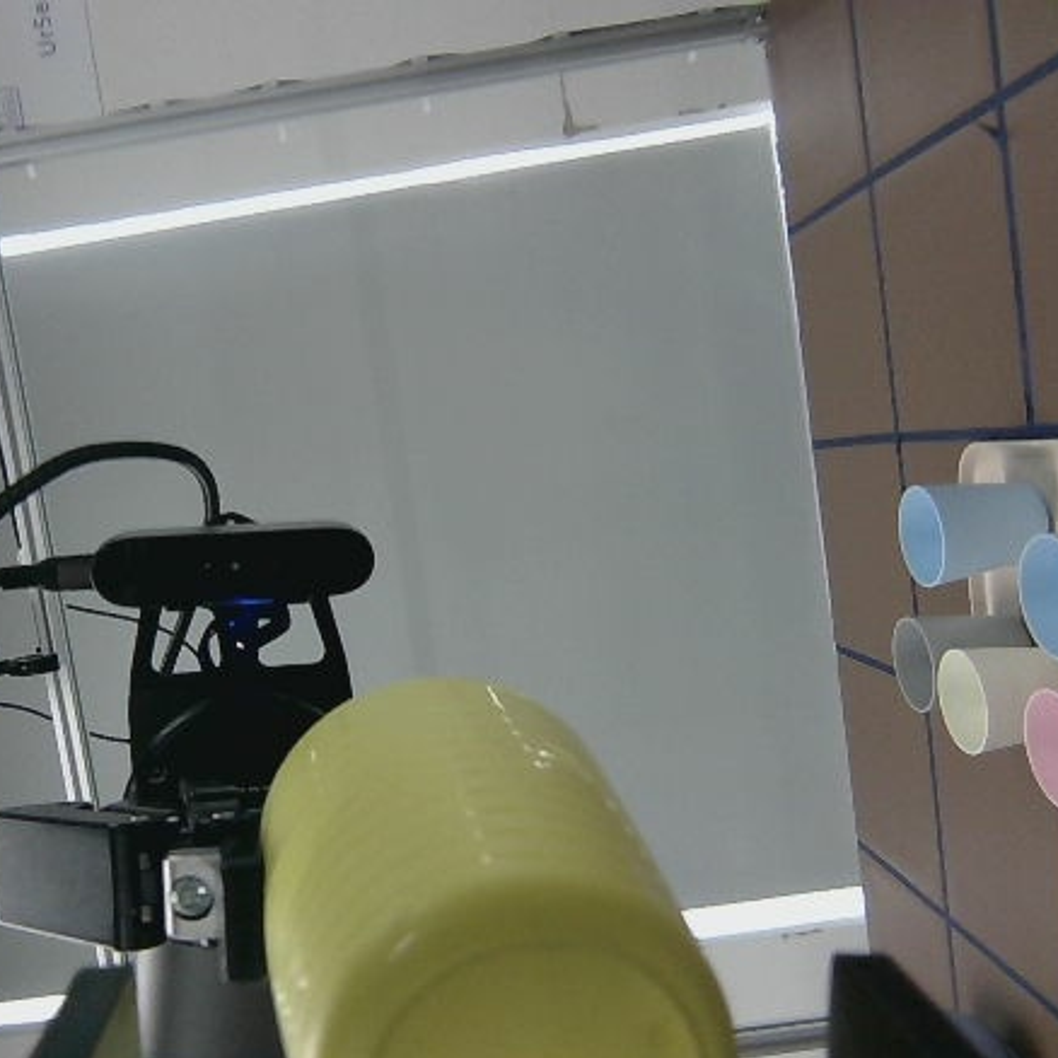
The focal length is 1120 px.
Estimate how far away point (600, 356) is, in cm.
217.7
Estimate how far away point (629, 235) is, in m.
2.143
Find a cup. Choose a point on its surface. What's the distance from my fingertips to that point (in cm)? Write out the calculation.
Where the fingertips would meet: pixel (476, 984), depth ≈ 16.0 cm
Cup: pixel (960, 530), depth ≈ 80.5 cm
Forward = object depth − fingertip depth = 80.5 − 16.0 = 64.5 cm
Right of the fingertips ≈ 39.4 cm
Down from the fingertips ≈ -9.3 cm
Total distance = √(forward² + right² + down²) = √(64.5² + 39.4² + (-9.3)²) = 76.2 cm
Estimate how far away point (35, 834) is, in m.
0.254
